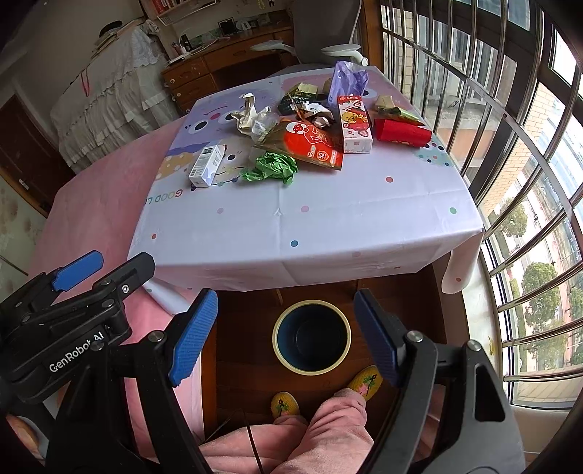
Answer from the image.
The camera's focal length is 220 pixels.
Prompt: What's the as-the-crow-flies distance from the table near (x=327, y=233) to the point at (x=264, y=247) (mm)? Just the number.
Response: 98

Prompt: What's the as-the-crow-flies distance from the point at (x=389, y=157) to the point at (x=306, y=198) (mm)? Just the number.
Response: 183

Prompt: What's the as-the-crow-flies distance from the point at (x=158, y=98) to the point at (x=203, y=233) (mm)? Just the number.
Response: 1733

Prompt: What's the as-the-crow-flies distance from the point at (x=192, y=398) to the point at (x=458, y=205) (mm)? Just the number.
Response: 846

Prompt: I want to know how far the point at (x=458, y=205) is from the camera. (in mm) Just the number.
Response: 291

